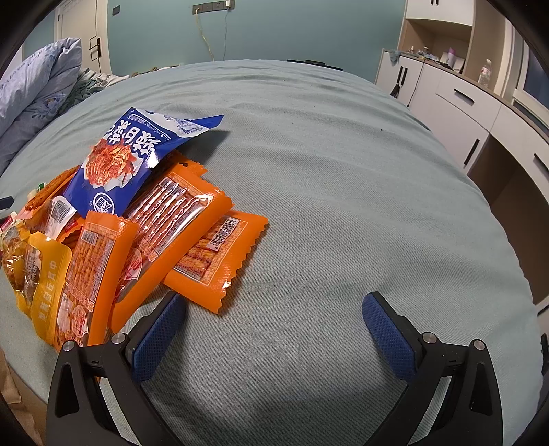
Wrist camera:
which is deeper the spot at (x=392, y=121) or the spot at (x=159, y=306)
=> The spot at (x=392, y=121).
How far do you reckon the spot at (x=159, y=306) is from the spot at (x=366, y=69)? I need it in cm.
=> 193.1 cm.
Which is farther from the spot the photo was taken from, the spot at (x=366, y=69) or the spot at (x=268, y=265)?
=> The spot at (x=366, y=69).
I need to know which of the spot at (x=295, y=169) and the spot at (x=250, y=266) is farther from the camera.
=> The spot at (x=295, y=169).
